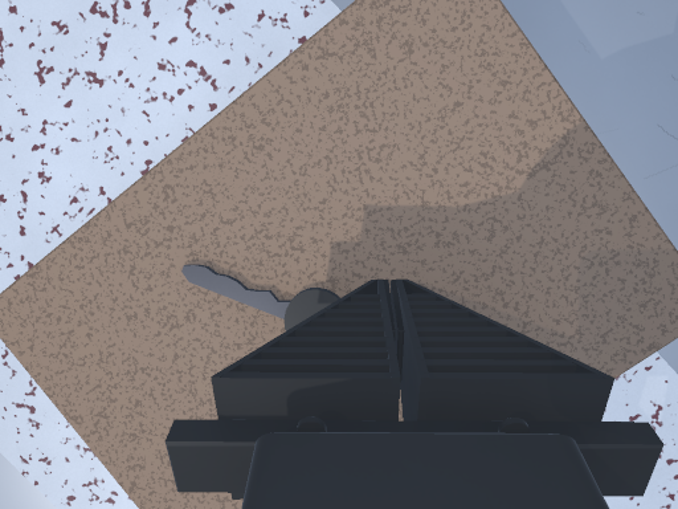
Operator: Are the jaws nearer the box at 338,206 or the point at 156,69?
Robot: box at 338,206
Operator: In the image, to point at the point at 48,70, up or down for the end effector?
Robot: up
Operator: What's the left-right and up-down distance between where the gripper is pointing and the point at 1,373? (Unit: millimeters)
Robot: left 160, then down 69
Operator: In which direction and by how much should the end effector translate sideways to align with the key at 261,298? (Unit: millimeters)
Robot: left 36
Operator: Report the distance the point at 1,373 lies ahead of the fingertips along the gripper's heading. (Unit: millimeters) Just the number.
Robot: 48
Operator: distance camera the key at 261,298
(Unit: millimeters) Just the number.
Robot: 140
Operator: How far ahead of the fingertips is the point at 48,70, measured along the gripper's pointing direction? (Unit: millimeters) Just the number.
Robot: 89
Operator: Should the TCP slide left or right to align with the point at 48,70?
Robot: left
